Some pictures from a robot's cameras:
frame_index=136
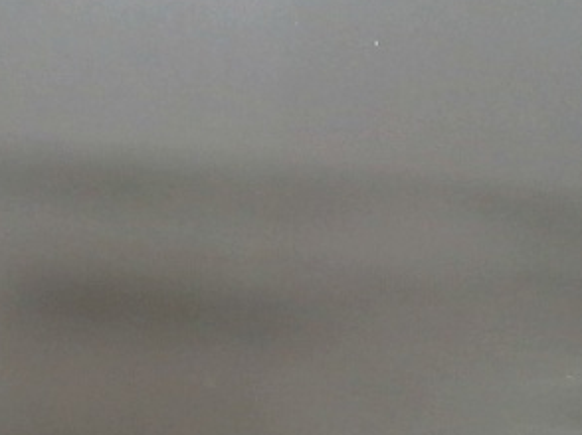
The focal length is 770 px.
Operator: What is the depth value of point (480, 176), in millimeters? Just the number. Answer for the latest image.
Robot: 586
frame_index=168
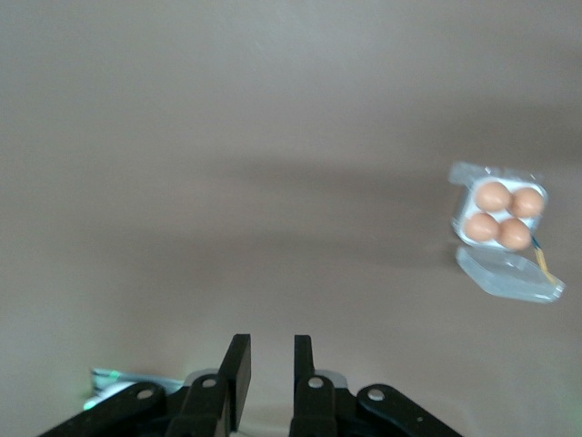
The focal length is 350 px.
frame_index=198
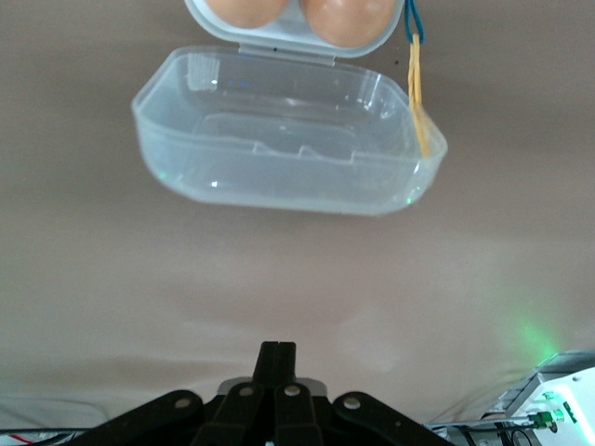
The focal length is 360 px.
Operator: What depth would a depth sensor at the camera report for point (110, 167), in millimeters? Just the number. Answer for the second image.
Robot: 501
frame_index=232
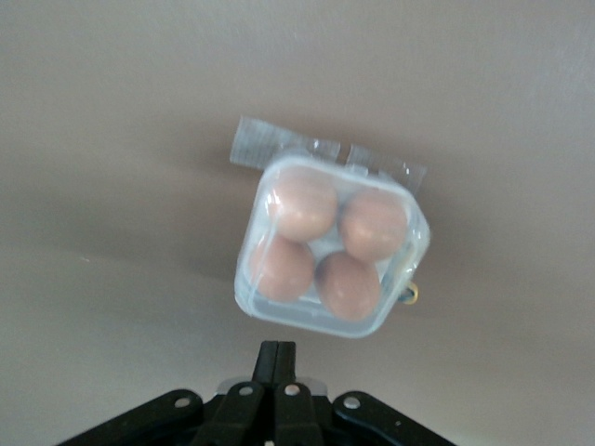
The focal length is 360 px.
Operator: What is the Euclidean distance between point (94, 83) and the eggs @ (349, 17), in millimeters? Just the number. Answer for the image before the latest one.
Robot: 156
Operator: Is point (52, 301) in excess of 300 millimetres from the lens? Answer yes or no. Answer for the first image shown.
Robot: Yes.
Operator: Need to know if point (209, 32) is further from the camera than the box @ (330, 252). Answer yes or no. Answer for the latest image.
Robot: No.
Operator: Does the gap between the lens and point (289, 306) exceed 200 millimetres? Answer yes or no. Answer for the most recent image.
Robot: Yes.
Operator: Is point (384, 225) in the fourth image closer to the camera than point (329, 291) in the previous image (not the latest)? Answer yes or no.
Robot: Yes.
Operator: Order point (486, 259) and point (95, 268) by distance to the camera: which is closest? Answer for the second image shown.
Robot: point (486, 259)
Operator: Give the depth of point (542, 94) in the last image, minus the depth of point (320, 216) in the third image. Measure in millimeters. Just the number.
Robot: -68
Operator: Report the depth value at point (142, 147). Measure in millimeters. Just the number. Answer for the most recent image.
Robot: 231
